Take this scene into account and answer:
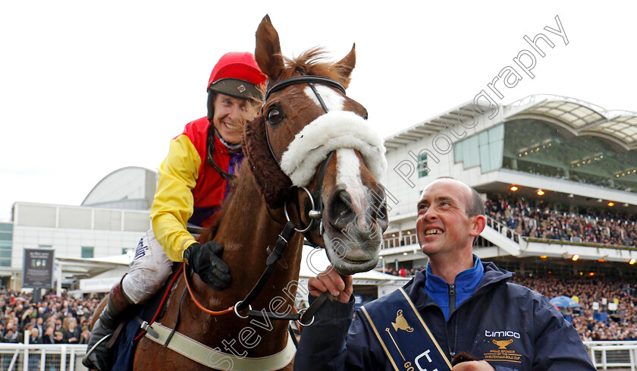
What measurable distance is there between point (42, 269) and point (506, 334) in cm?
1441

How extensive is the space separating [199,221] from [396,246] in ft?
85.8

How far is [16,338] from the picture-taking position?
823 cm

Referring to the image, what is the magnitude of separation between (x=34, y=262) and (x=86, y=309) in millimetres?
2159

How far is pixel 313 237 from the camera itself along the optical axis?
62.4 inches

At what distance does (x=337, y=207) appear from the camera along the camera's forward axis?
139 cm

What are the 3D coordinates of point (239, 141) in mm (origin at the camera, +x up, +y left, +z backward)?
(204, 367, -2244)

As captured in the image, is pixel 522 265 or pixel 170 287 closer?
pixel 170 287

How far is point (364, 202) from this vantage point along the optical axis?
4.46ft

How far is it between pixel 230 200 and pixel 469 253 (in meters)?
1.06

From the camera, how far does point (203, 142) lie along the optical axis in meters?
2.40

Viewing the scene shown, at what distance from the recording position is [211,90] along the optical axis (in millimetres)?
2436

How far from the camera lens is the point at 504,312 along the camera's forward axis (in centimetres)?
187

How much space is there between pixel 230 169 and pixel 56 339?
797cm

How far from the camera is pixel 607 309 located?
23469 mm

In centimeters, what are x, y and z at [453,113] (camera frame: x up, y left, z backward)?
(376, -706, -2525)

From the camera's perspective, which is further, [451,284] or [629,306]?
[629,306]

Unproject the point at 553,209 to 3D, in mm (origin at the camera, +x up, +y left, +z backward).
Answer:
(-1475, -14772, -30375)

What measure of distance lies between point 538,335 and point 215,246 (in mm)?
1273

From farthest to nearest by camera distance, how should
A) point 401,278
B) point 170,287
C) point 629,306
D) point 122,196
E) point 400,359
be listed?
point 122,196
point 629,306
point 401,278
point 170,287
point 400,359

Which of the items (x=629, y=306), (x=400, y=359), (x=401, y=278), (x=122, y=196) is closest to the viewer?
(x=400, y=359)

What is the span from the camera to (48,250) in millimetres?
13711

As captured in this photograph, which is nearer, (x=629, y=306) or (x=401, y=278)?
(x=401, y=278)
